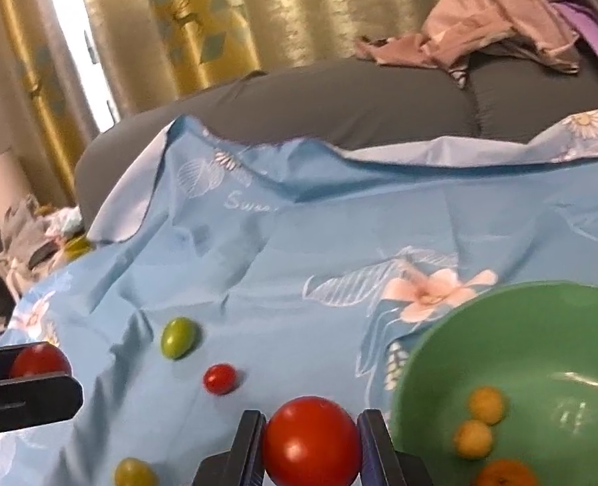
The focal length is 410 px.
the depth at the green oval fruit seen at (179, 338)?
around 38.7 centimeters
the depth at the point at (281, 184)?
around 63.5 centimeters
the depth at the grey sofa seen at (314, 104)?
around 64.0 centimeters
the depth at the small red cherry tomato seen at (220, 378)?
around 32.8 centimeters
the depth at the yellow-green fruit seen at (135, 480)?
around 23.9 centimeters
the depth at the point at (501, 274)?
around 33.9 centimeters
